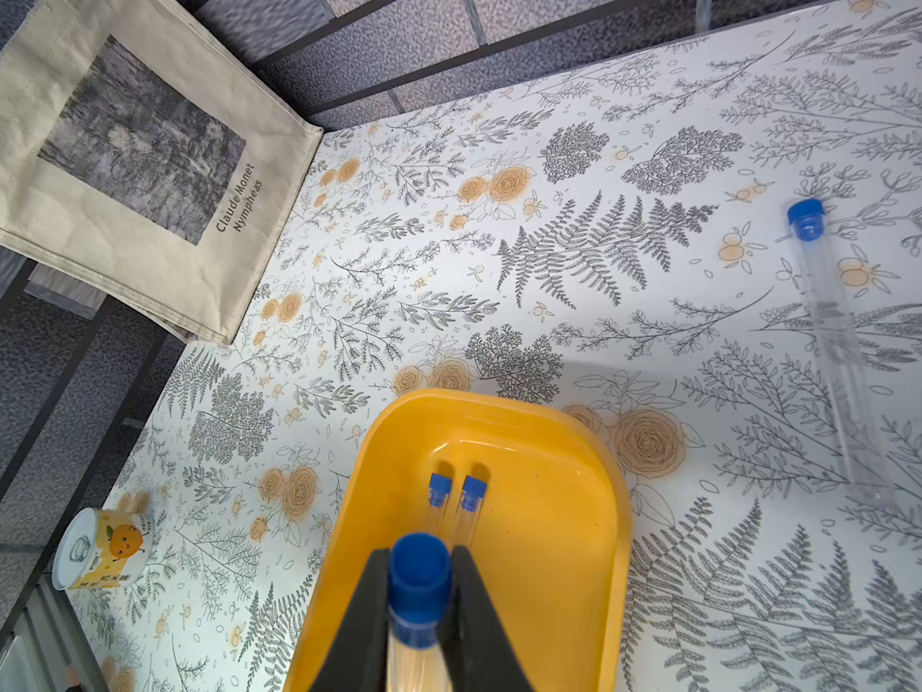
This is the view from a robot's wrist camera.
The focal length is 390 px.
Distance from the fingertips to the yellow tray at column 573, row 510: 18 centimetres.
